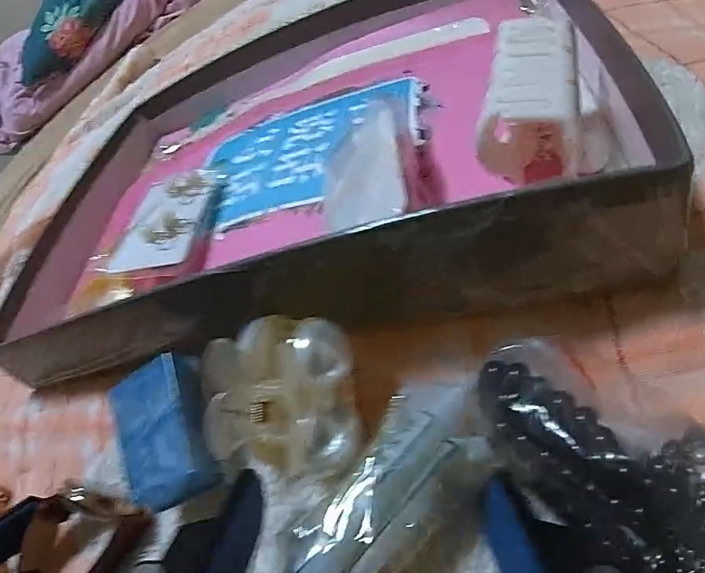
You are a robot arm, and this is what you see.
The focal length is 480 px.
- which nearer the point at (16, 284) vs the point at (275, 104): the point at (16, 284)
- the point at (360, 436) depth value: 12.5 centimeters
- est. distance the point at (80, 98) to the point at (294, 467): 146.0 centimeters
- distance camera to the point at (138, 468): 13.0 centimeters
